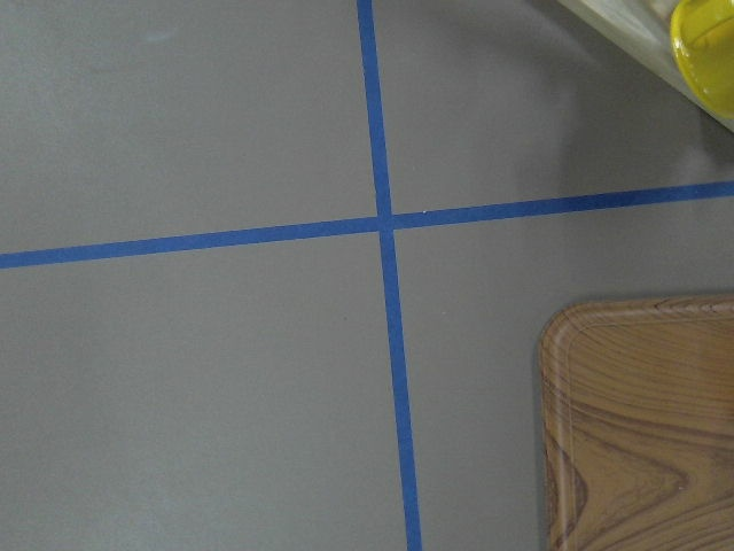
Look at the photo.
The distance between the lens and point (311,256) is 0.36 m.
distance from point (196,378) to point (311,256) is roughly 0.12 m
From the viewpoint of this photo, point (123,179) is 0.37 m away.
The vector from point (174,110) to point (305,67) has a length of 0.09 m.
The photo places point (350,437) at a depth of 0.36 m.
